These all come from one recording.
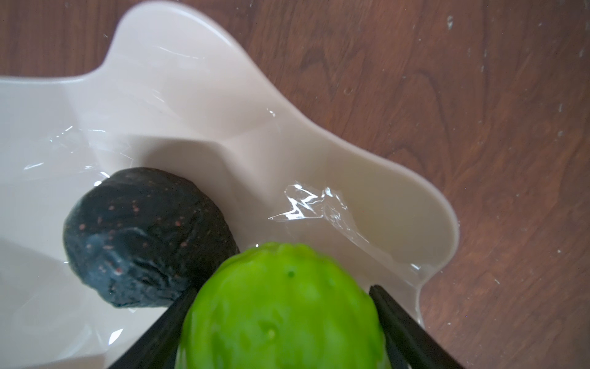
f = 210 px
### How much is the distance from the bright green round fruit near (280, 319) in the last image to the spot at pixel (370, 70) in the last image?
About 0.124 m, straight-line.

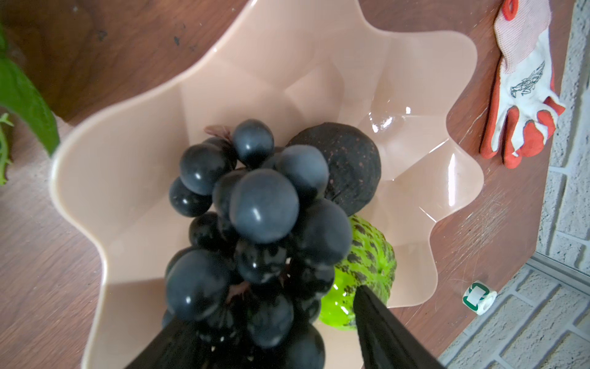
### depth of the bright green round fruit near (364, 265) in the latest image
The bright green round fruit near (364, 265) in the latest image sits about 0.130 m away.

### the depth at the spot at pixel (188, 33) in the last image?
0.113 m, roughly.

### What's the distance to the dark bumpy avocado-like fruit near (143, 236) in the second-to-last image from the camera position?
It's about 0.081 m away.

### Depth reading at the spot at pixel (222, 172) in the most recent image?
I'd say 0.080 m.

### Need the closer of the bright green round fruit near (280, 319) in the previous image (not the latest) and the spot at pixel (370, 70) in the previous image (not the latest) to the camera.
The bright green round fruit near (280, 319) in the previous image (not the latest), I think.

